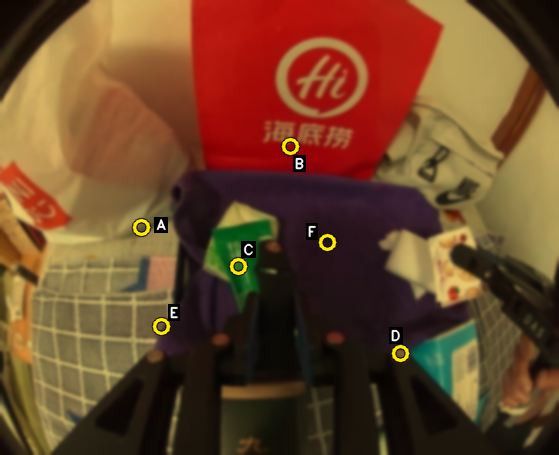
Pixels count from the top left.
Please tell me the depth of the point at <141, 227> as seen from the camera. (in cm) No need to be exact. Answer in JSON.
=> {"value_cm": 21}
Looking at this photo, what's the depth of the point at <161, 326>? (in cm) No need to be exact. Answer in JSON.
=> {"value_cm": 18}
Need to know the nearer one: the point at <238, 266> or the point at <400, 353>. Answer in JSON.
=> {"value": "point at <400, 353>"}
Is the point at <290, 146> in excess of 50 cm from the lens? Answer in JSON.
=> {"value": false}
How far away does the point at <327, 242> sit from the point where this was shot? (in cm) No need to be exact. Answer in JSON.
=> {"value_cm": 24}
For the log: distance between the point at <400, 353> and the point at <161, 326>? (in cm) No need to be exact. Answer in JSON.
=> {"value_cm": 20}
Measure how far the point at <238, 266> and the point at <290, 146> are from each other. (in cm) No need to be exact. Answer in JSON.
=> {"value_cm": 14}
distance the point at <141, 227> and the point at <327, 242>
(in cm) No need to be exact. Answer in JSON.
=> {"value_cm": 22}
